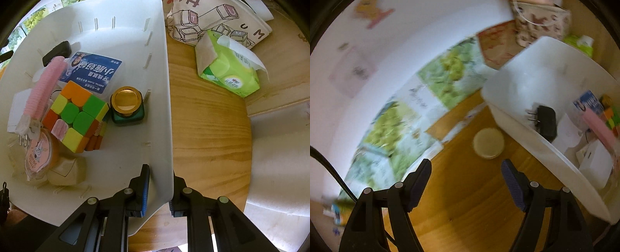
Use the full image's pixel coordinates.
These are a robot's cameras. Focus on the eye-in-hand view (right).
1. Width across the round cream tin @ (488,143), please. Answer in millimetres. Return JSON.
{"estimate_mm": 55}
